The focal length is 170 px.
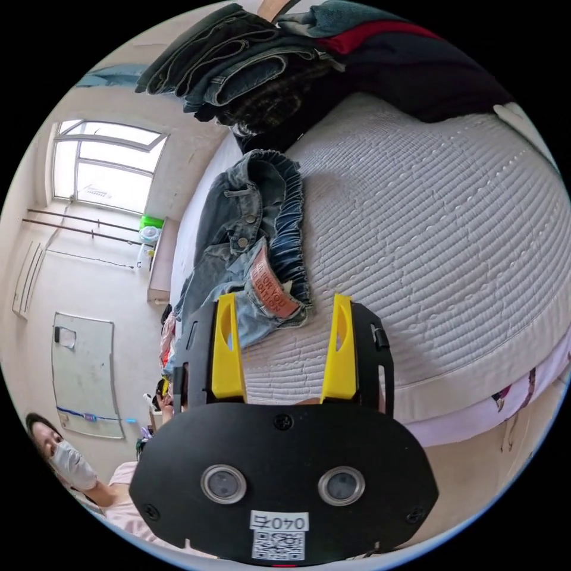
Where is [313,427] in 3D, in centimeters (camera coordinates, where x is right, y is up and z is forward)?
(0.9, -4.3, 4.3)

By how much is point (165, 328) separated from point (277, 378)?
1315 mm

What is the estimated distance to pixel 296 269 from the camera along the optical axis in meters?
0.22

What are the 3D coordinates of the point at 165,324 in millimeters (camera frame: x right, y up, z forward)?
(-976, -264, 1170)

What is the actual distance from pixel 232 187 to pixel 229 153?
2.986 ft

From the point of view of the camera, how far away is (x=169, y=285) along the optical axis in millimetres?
1740

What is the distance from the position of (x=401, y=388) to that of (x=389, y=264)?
12.2 centimetres

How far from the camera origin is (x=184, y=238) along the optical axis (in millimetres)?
1431

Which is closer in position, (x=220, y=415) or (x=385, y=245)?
(x=220, y=415)

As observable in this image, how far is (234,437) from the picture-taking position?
0.130 feet

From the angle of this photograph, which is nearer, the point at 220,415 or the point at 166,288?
the point at 220,415

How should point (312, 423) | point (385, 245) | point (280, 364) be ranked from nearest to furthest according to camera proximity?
point (312, 423)
point (385, 245)
point (280, 364)

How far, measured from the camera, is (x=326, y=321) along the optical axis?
0.639ft

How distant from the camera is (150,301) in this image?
1760 mm

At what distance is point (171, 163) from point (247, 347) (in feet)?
7.88

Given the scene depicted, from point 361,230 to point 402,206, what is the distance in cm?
5.6

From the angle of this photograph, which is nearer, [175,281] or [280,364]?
[280,364]

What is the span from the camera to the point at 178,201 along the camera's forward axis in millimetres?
1892

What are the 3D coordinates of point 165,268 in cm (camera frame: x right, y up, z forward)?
(-147.4, 29.6, 176.5)

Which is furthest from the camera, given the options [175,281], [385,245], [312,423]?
[175,281]

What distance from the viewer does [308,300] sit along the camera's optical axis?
0.21 meters

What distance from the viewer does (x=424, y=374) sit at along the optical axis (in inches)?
4.29

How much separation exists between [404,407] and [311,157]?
1.335 feet
